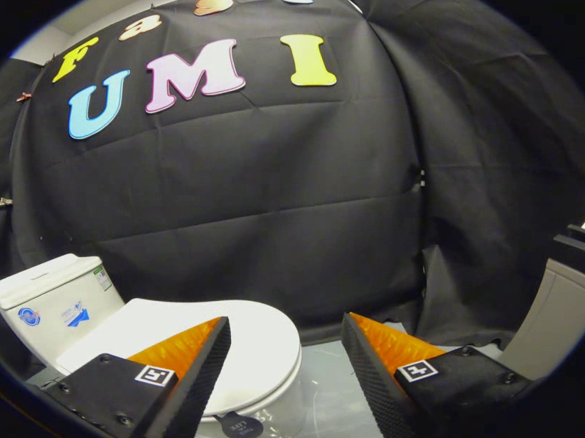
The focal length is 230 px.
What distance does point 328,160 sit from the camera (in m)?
0.733

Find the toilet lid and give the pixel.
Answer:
(244,344)

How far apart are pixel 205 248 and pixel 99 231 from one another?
16.93 inches

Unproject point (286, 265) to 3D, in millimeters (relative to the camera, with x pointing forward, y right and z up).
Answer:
(757, -21, -178)

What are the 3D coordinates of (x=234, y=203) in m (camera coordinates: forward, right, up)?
(0.708, -0.179, 0.056)

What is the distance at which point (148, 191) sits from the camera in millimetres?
655

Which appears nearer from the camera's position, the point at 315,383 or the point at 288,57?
the point at 315,383

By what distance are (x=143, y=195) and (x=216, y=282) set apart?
416 mm

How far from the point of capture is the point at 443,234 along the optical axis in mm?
733

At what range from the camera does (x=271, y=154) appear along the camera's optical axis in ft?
2.316

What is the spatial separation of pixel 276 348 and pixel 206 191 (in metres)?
0.563

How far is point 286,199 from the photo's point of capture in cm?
73.1

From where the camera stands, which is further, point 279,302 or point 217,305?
point 279,302

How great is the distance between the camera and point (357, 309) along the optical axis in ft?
2.733

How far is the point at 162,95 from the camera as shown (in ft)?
2.018

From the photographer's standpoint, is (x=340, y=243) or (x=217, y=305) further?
(x=340, y=243)

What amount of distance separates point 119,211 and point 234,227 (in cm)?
41.8

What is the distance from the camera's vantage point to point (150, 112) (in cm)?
61.8
